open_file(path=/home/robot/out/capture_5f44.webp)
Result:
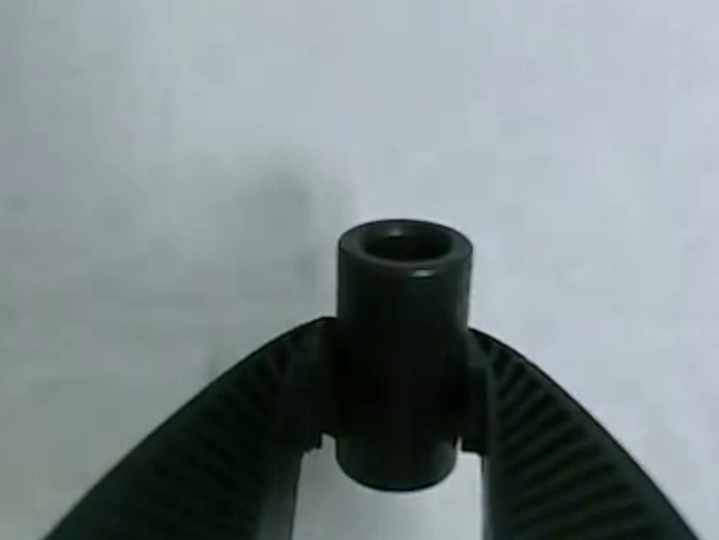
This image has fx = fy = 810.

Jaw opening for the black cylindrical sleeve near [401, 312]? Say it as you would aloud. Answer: two centimetres
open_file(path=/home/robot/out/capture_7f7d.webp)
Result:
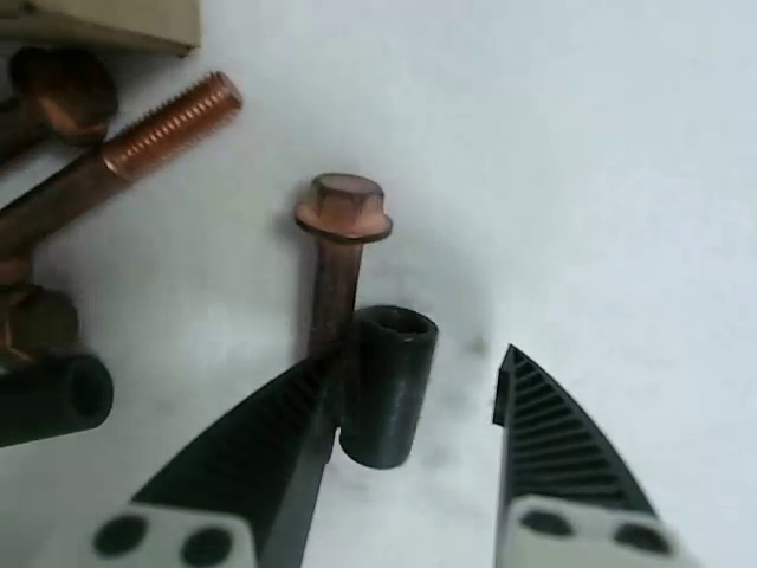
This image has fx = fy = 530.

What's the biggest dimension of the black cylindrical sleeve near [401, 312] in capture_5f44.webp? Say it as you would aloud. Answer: four centimetres
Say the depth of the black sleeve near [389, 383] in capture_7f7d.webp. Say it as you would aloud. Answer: thirteen centimetres
